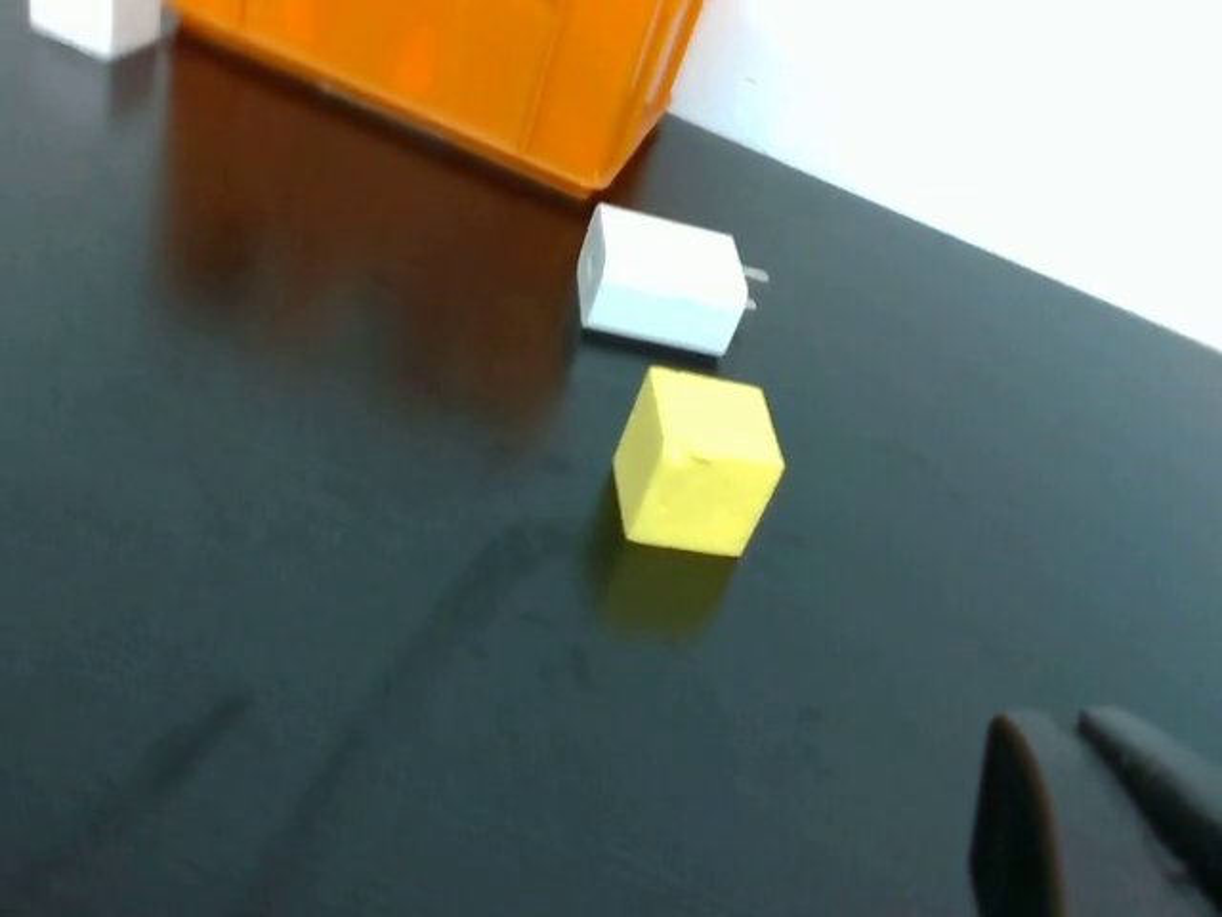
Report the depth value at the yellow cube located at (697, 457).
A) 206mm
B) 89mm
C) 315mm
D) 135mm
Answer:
C
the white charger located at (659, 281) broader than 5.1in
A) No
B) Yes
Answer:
A
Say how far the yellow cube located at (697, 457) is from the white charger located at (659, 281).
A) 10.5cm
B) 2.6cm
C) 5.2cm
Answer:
A
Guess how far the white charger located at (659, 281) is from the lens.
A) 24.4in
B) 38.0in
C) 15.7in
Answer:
C
